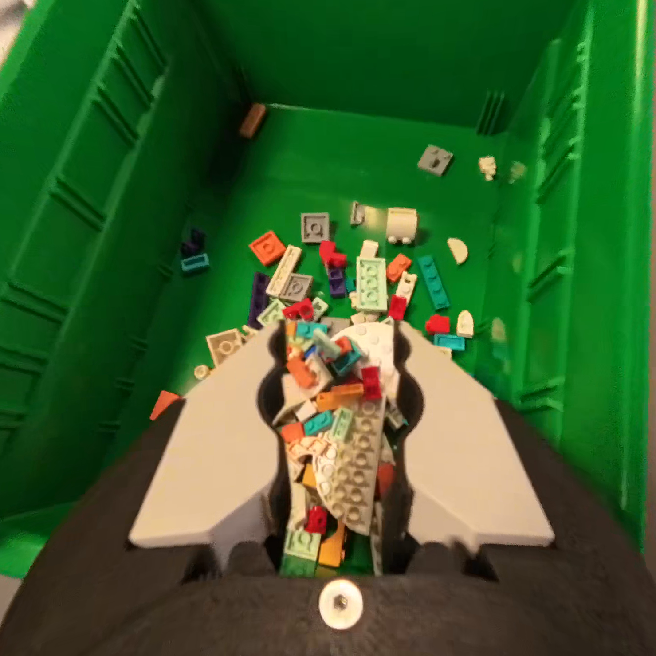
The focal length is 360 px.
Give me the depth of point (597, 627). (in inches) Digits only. 1.8
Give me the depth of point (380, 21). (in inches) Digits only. 7.8
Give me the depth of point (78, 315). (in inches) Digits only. 6.6
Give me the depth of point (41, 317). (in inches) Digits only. 6.1
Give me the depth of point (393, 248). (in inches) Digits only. 8.4
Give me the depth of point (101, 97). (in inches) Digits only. 6.7
